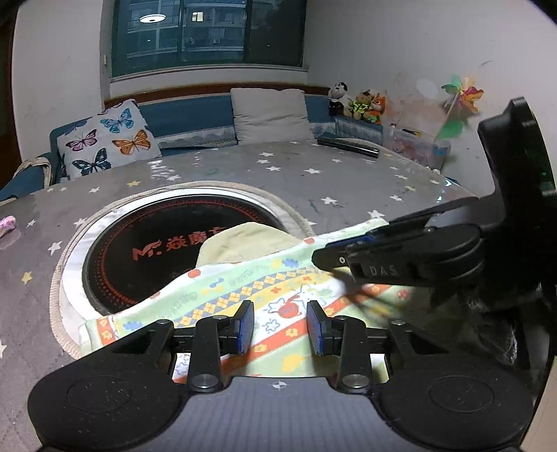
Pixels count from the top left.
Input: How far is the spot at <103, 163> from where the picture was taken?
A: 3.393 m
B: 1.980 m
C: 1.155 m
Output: C
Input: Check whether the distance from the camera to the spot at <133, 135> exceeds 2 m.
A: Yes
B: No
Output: B
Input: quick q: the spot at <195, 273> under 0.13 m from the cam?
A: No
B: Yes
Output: A
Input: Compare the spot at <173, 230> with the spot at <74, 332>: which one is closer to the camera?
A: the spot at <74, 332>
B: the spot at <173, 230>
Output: A
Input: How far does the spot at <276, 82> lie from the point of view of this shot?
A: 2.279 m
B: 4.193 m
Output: A
